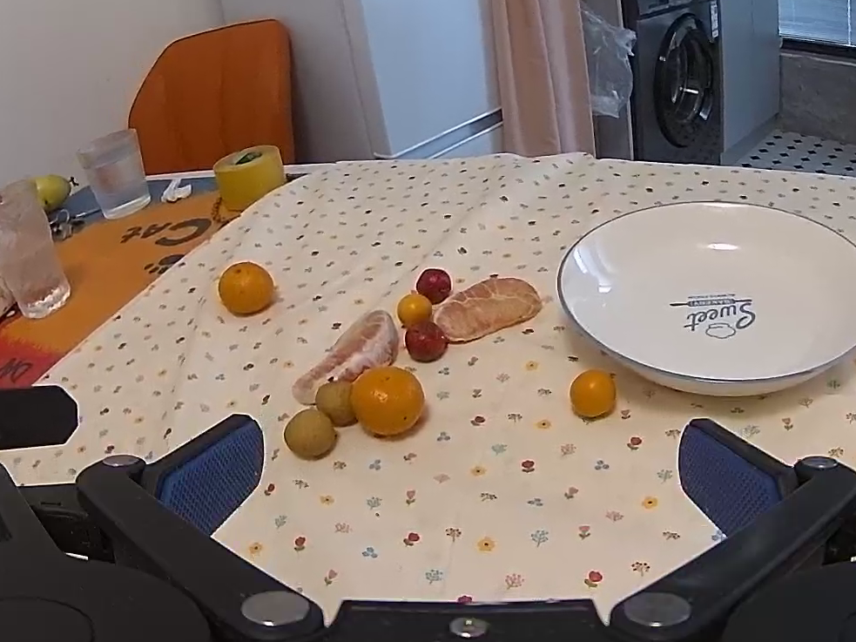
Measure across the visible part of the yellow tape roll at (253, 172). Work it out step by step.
Physical span ≈ 7.8 cm
Edges: (218, 188), (283, 168)
Span in pixels = √((283 - 218)² + (188 - 168)²) = 68 px
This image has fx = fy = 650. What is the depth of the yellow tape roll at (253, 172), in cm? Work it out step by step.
Depth = focal length · physical span / span in pixels = 650 · 7.8 / 68 = 74.6 cm
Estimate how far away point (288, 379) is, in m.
0.410
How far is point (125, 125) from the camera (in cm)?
134.6
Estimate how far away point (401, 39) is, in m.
1.182
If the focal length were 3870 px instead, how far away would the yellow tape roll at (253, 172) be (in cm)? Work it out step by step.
Depth = focal length · physical span / span in pixels = 3870 · 7.8 / 68 = 443.9 cm
